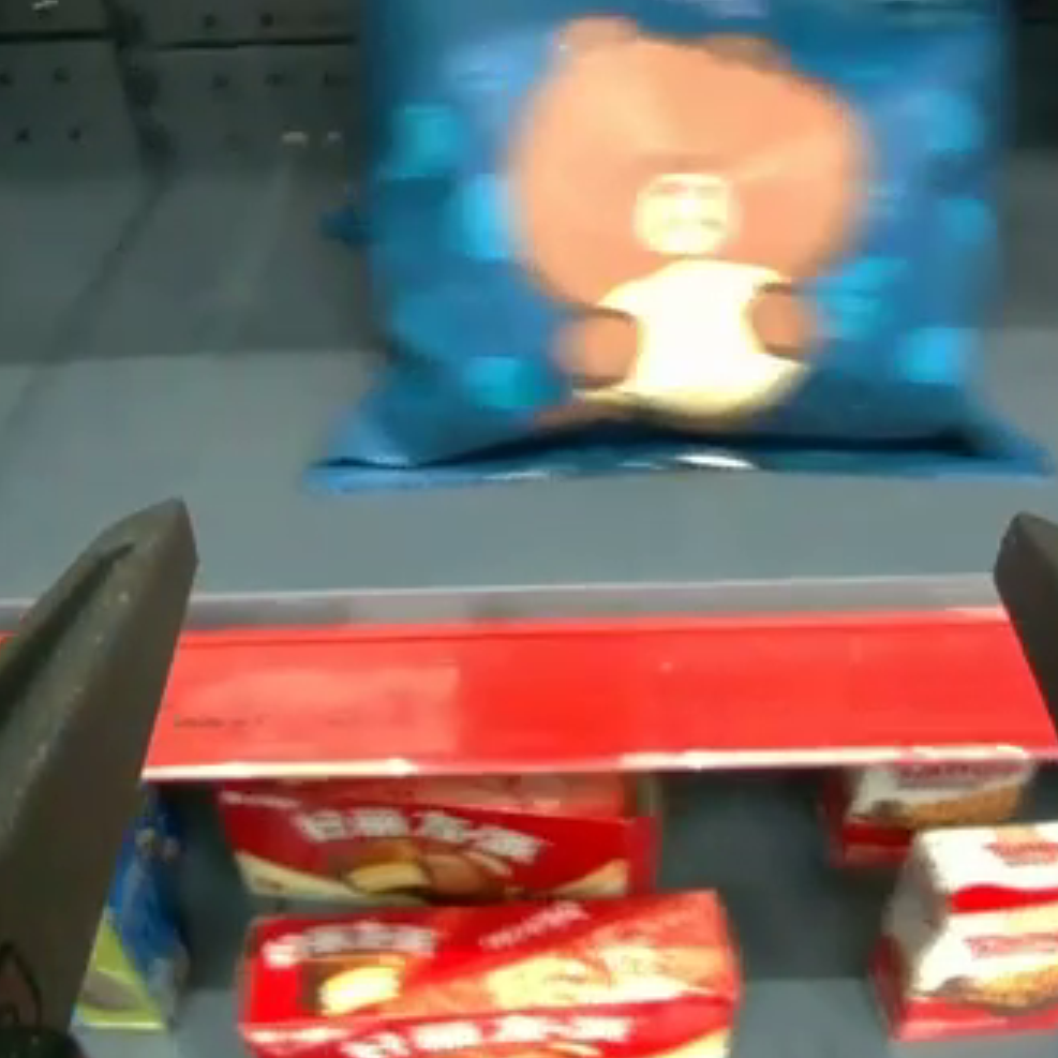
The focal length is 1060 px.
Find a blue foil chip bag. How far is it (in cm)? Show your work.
Pixel: (680, 200)
Edge pixels: (362, 241), (996, 226)
Span in the image = √((996 - 362)² + (241 - 226)²) = 634 px
Actual span ≈ 18.5 cm
Depth = focal length · actual span / span in the image = 1060 · 18.5 / 634 = 30.9 cm
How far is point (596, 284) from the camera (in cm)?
28.7
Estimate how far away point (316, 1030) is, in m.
0.496
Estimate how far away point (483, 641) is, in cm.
27.9
